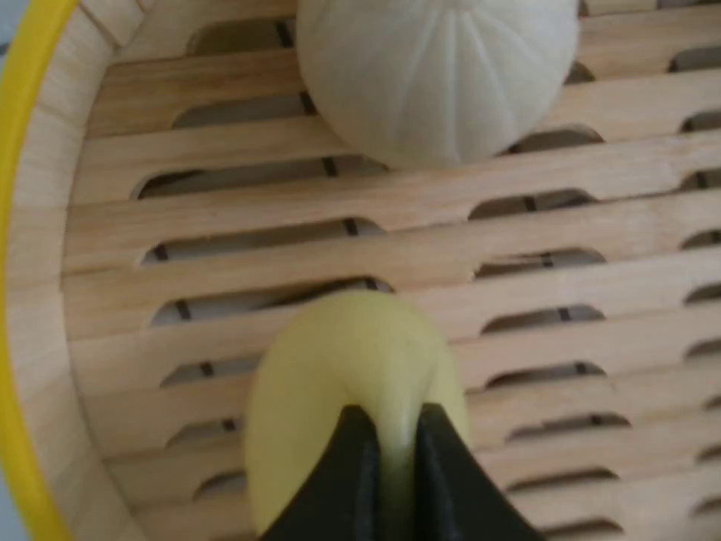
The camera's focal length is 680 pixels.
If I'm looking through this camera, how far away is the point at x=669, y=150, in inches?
It's about 6.2 in away.
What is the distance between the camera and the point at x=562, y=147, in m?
The camera is 0.158 m from the point at x=562, y=147.
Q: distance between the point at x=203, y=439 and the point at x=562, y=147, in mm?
Estimated: 107 mm.
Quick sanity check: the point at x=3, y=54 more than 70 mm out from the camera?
yes
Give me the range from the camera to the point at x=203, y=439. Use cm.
It's about 15.5 cm away.
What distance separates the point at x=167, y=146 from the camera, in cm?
The depth is 14.5 cm.
